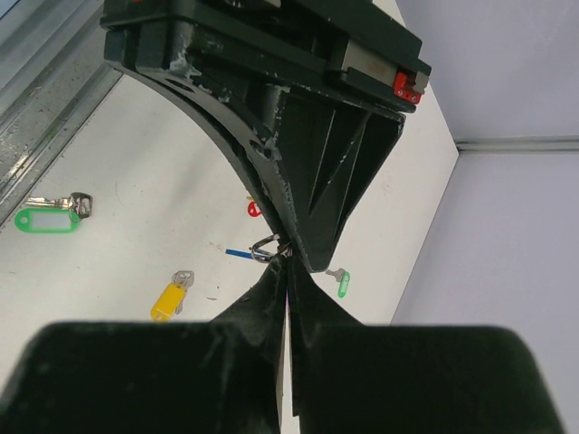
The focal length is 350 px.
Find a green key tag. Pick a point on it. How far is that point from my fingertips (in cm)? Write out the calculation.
Where the fingertips would meet: pixel (287, 261), depth: about 14.9 cm
Green key tag: pixel (33, 221), depth: about 31.1 cm
Ahead = object depth - fingertip depth = 31.1 - 14.9 = 16.2 cm
Right of the fingertips: about -22.8 cm
Down from the fingertips: about -1.6 cm
Total distance = sqrt(ahead^2 + right^2 + down^2) = sqrt(16.2^2 + (-22.8)^2 + (-1.6)^2) = 28.0 cm
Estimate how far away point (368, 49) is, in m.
0.112
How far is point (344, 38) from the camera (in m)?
0.105
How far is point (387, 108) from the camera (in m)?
0.136
